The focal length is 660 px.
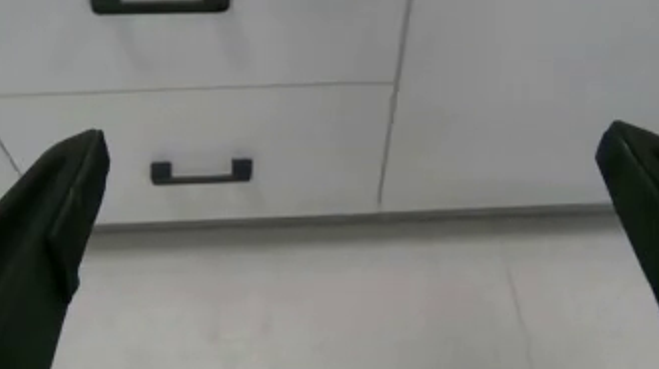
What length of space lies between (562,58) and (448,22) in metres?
0.12

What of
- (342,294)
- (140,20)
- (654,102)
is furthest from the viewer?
(342,294)

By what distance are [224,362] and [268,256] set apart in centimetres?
14.3

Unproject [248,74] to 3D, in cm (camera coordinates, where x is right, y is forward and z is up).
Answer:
(-6.9, 54.3, 9.3)

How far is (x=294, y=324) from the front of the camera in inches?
29.60

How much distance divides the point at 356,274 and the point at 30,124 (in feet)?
1.33

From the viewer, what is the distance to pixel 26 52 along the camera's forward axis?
1.672ft

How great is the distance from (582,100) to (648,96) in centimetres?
6.4

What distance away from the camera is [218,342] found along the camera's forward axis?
2.414 ft

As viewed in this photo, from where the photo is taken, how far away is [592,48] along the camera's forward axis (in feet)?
1.81

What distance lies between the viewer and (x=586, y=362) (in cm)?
73.7

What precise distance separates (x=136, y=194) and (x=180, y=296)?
6.25 inches

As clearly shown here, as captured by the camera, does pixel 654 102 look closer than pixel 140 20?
No

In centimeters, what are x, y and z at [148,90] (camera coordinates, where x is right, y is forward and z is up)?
(-15.6, 55.1, 8.1)

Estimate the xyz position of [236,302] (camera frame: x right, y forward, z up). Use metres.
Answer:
(-0.112, 0.764, -0.139)

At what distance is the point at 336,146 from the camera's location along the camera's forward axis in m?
0.63

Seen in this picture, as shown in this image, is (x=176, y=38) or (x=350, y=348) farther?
(x=350, y=348)

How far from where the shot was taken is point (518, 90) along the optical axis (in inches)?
22.97

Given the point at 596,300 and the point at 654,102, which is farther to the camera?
the point at 596,300

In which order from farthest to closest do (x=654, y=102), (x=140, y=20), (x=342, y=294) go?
(x=342, y=294), (x=654, y=102), (x=140, y=20)

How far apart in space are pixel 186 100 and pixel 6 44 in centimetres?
14.9

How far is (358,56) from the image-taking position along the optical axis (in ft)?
1.76

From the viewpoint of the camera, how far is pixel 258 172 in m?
0.65
